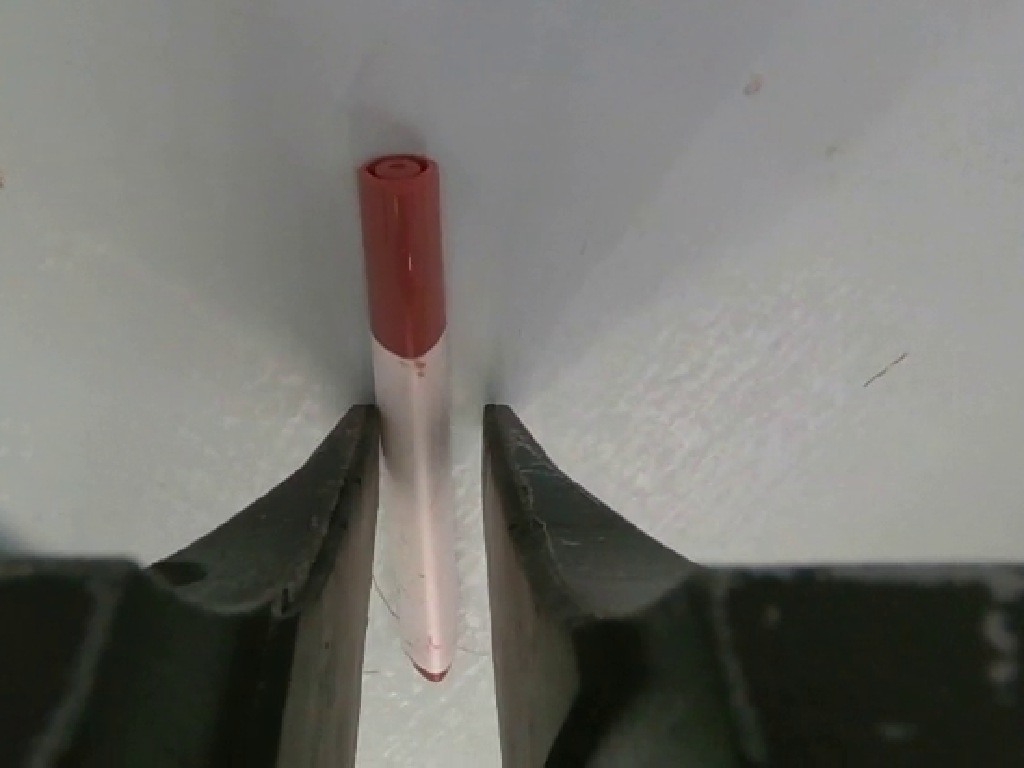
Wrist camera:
Measured across, the red cap @ [400, 199] comes to 1.2 centimeters.
The true length of the red cap @ [400, 199], not its pixel size, is 3.4 centimeters.
Looking through the camera, the red cap @ [400, 199] is about 11.8 centimeters away.
